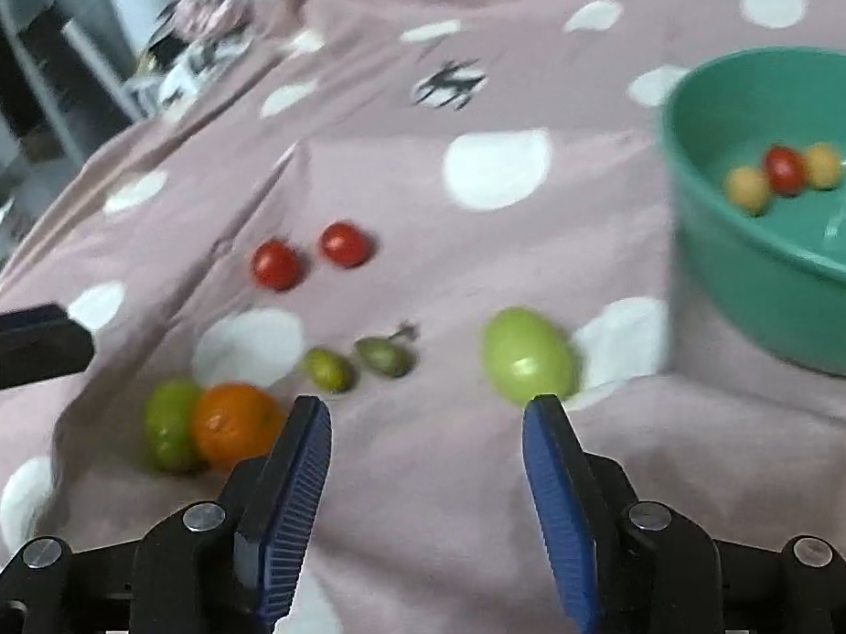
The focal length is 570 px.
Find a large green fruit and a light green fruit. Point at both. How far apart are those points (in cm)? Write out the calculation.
Large green fruit: pixel (171, 423), depth ~ 23.5 cm
Light green fruit: pixel (526, 357), depth ~ 22.3 cm
Gap across the image ~ 16.2 cm
Depth gap = 23.5 - 22.3 = 1.2 cm
Total distance = sqrt(gap across the image**2 + depth gap**2) = sqrt(16.2**2 + 1.2**2) = 16.2 cm
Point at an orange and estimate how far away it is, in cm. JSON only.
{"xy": [236, 421], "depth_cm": 22.7}
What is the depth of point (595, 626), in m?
0.06
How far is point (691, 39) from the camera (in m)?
0.46
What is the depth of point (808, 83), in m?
0.27
